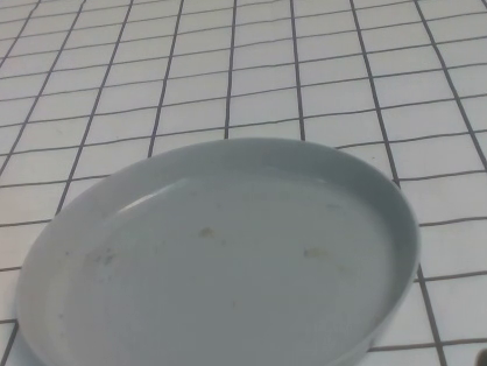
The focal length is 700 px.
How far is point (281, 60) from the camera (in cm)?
50.2
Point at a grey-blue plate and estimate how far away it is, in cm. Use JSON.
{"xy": [214, 286], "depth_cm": 33.4}
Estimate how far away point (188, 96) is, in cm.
47.8
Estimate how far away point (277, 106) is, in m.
0.456
